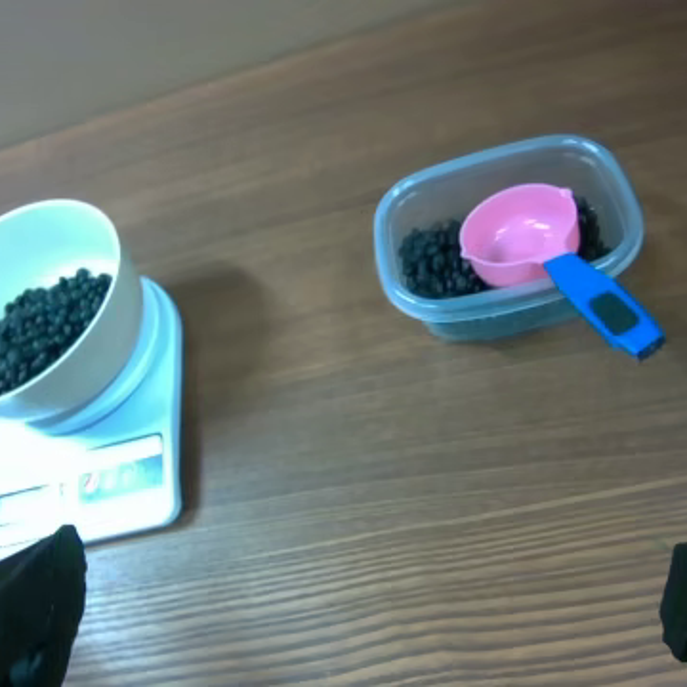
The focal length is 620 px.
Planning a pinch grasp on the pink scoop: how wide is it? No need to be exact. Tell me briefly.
Maybe 74 mm.
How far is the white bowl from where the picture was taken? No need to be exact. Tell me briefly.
About 473 mm.
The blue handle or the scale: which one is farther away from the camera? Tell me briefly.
The scale is further.
